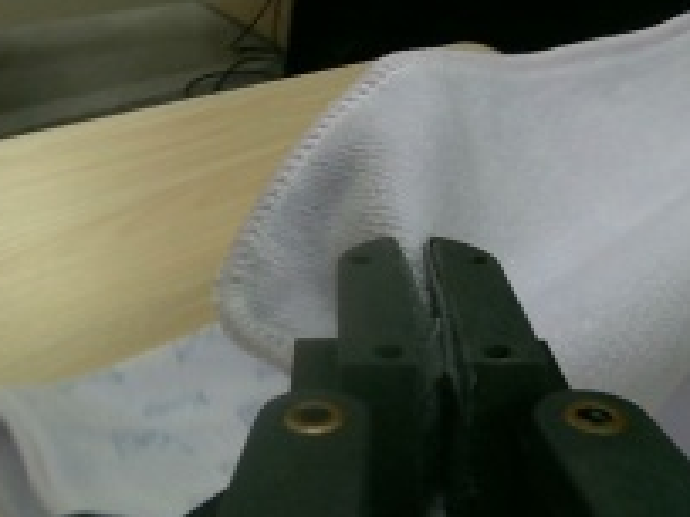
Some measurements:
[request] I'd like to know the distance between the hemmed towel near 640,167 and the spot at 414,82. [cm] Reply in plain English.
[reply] approx 7.2 cm
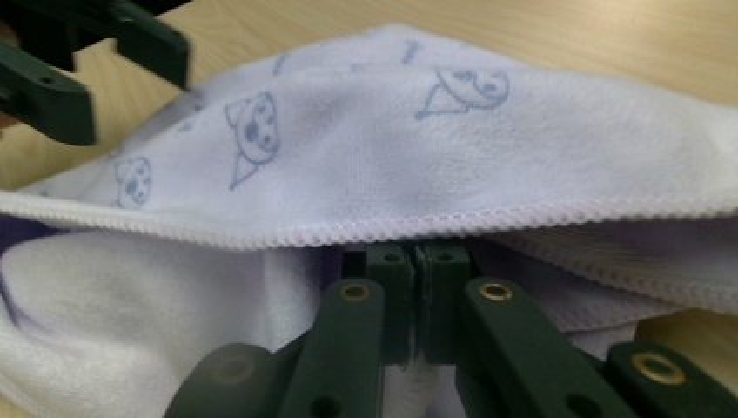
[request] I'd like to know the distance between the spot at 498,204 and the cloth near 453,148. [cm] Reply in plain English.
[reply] approx 1.8 cm
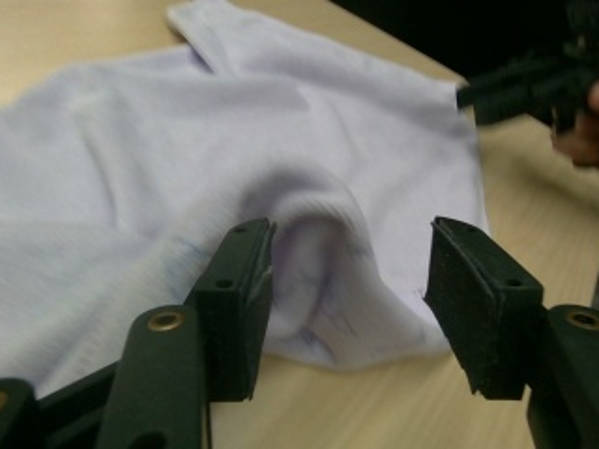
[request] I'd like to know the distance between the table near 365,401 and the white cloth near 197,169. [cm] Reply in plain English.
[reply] approx 17.8 cm
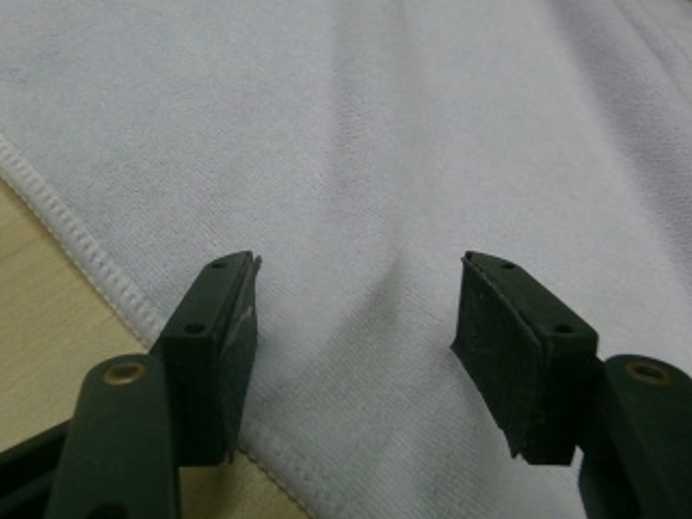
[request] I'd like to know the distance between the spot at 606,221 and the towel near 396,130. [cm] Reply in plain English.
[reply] approx 8.7 cm
